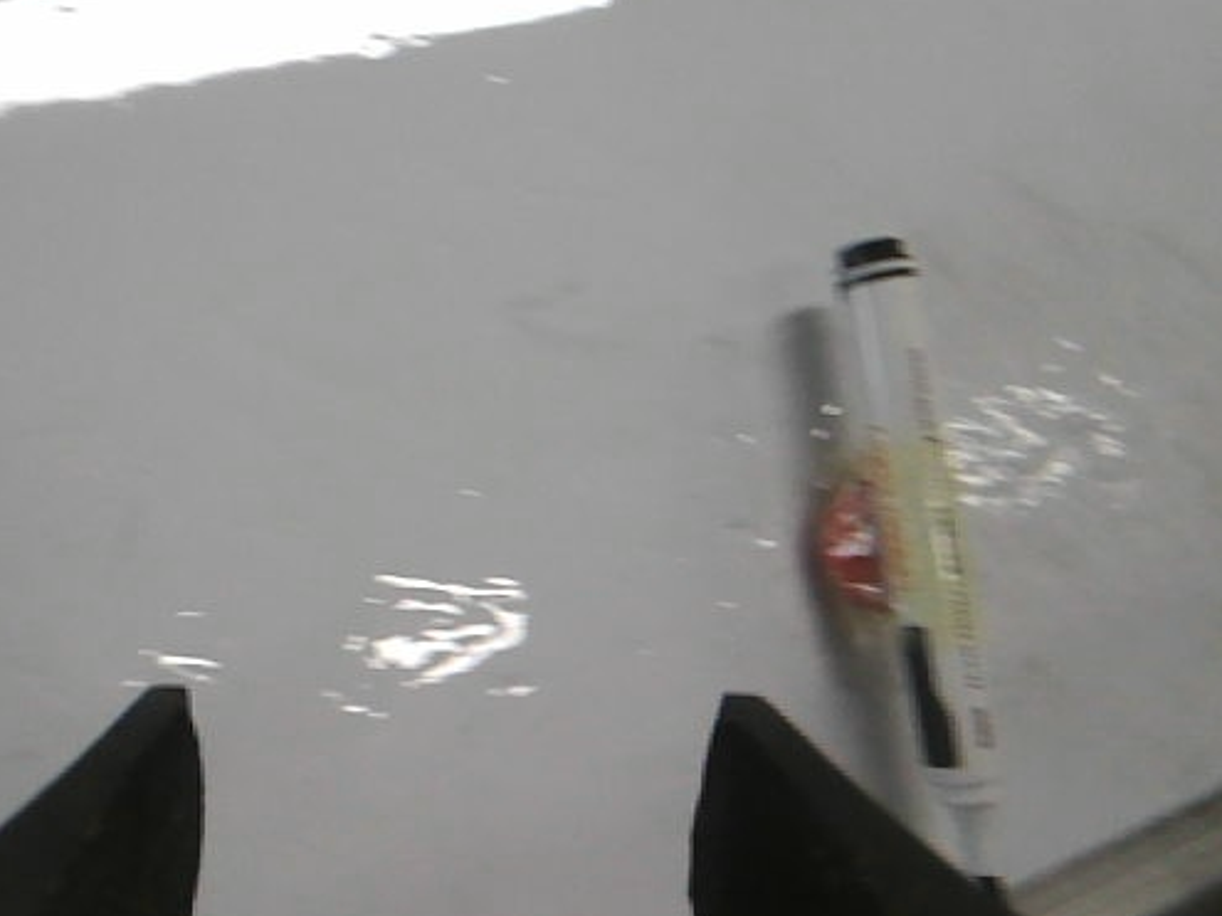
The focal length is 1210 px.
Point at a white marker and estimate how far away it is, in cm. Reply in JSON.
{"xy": [924, 551], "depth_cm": 24.4}
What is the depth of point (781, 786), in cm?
9.4
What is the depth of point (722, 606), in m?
0.256
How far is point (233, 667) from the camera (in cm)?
22.4
